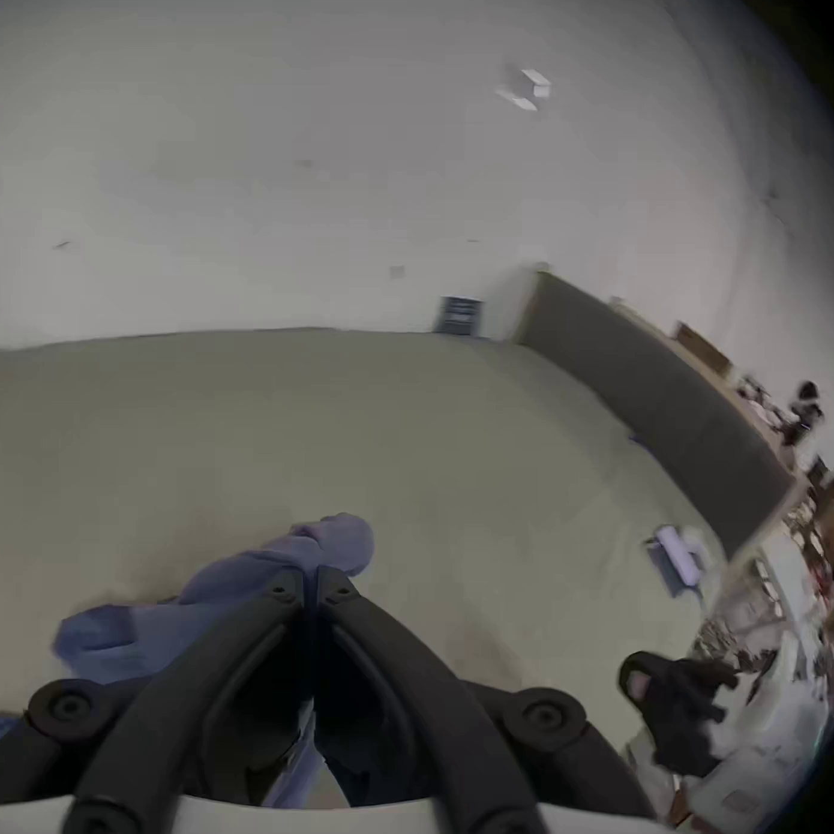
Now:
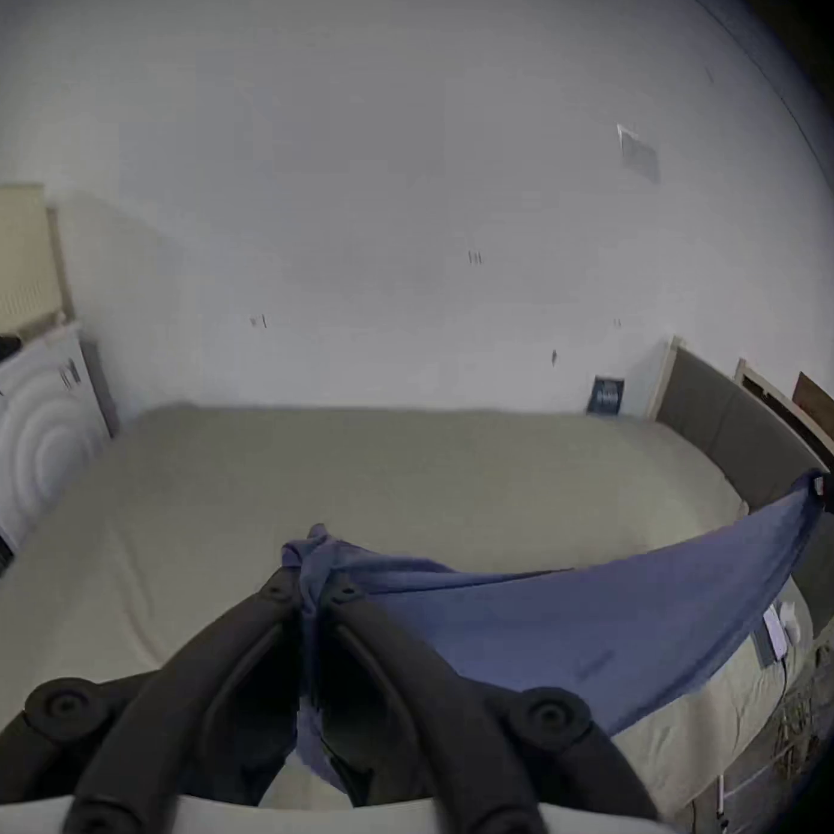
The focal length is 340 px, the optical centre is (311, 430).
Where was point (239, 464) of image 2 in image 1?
[25, 402]
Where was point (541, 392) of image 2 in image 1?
[382, 310]
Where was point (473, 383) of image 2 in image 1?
[301, 298]
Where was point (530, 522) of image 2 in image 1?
[352, 441]
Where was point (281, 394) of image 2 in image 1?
[88, 325]
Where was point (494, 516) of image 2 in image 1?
[306, 435]
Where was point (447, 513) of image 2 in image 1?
[245, 434]
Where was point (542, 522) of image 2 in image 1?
[369, 441]
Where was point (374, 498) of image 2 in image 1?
[160, 423]
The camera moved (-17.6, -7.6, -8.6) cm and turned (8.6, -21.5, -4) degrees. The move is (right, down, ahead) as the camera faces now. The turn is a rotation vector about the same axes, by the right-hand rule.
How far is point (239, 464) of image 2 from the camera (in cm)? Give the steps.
Match in image 1: (25, 402)
Lens distortion: too large to triangulate
Estimated depth ≈ 81.6 cm
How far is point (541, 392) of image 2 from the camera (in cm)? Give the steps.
Match in image 1: (382, 310)
Lens distortion: too large to triangulate
Estimated depth ≈ 101.3 cm
